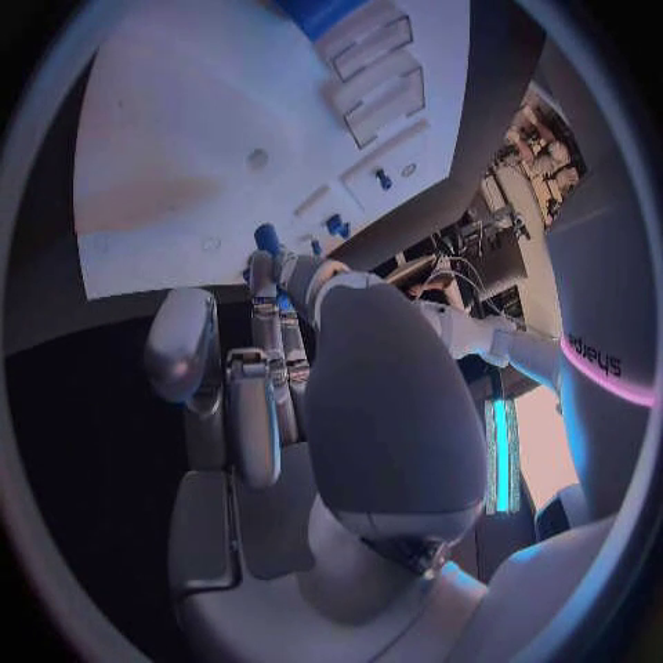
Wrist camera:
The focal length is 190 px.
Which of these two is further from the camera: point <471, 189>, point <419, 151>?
Point <471, 189>

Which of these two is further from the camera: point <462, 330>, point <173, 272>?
Point <462, 330>

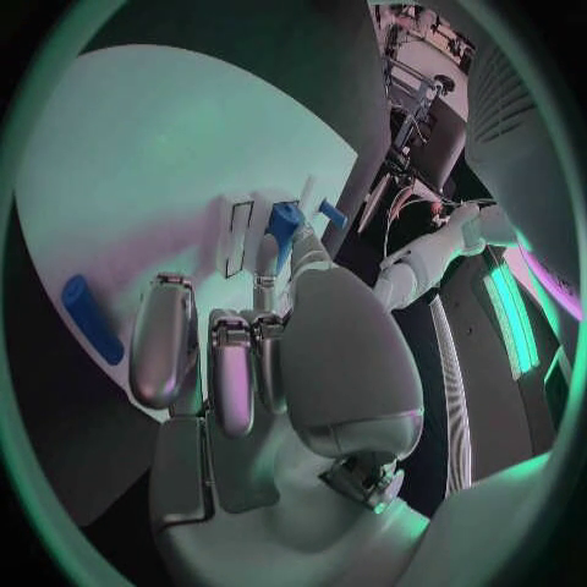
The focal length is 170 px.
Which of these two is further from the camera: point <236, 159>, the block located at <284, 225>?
The block located at <284, 225>

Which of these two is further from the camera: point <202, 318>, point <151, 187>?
Point <202, 318>

